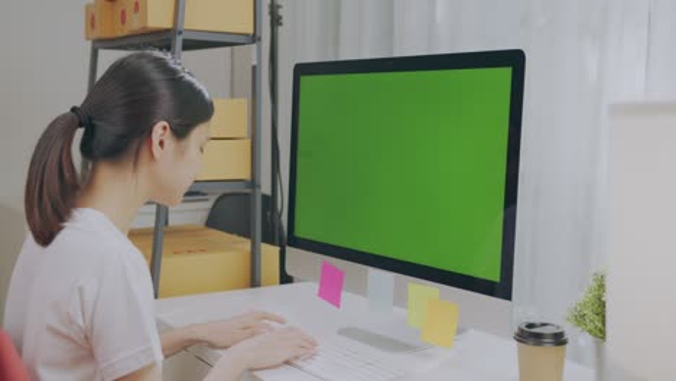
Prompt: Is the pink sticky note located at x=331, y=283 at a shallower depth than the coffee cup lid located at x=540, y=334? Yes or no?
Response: no

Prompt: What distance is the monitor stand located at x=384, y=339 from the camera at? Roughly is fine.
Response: about 2.6 metres

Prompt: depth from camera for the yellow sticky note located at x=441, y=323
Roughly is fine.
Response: about 2.4 metres

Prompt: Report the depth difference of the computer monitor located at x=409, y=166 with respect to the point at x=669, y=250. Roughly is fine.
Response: about 0.6 metres

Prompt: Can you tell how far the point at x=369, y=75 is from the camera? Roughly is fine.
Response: about 2.6 metres

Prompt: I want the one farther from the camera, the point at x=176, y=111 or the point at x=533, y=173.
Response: the point at x=533, y=173

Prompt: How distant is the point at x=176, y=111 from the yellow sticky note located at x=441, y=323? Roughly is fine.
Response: about 0.7 metres

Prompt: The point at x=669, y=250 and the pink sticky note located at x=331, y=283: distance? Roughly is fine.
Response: about 1.0 metres

